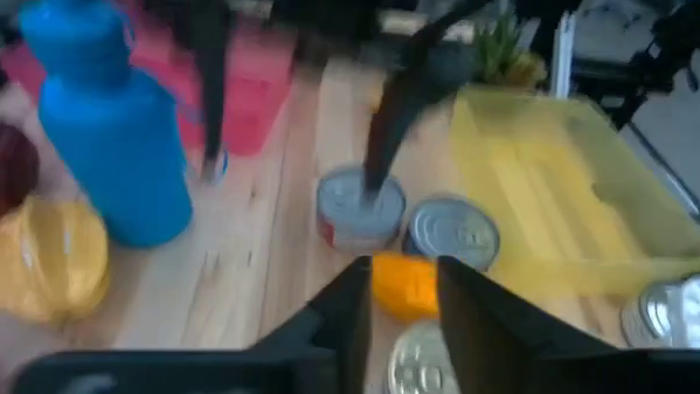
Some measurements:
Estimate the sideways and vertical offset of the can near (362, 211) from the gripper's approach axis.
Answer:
2.2 centimeters left / 6.8 centimeters down
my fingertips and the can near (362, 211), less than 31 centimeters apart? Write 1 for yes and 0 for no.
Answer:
1
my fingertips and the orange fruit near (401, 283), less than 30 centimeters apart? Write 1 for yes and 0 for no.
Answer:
1
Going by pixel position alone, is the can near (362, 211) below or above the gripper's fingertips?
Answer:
above
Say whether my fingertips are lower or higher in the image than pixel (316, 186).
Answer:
lower
